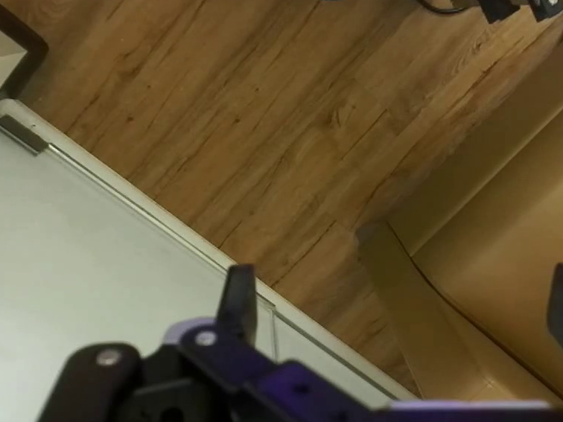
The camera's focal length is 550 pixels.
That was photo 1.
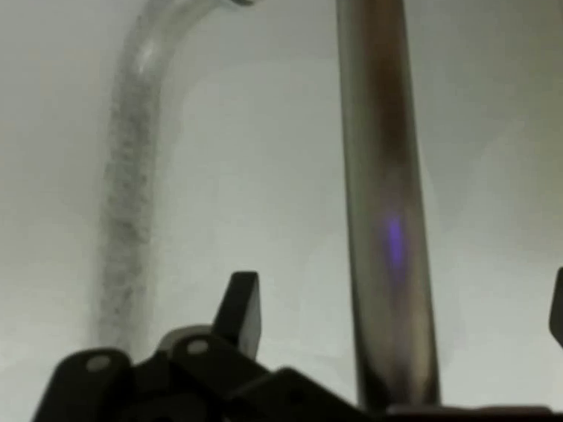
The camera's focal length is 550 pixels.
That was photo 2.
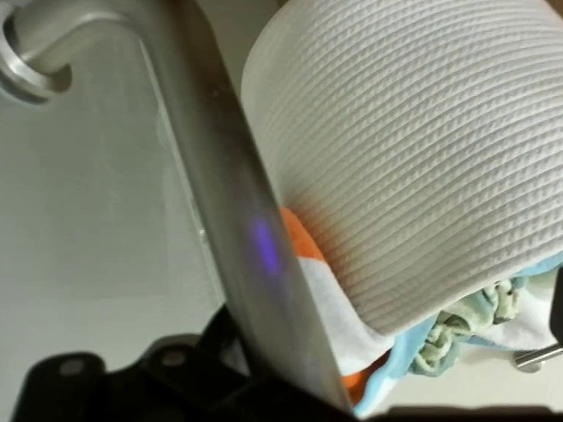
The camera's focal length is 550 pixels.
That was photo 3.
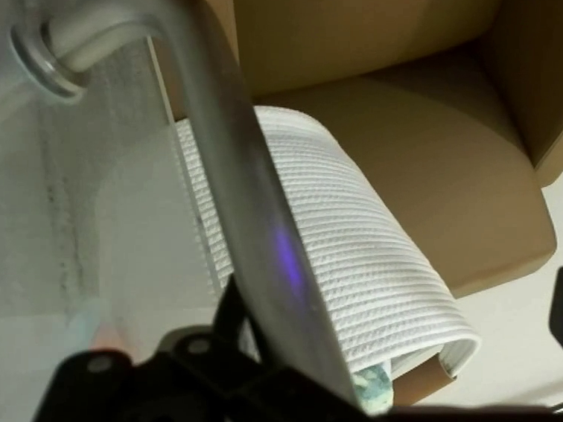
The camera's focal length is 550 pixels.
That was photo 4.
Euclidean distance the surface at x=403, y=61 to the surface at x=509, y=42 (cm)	18
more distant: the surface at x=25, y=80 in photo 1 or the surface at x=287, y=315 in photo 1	surface at x=287, y=315 in photo 1
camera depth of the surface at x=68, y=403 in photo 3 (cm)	10
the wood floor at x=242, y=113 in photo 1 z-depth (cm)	127
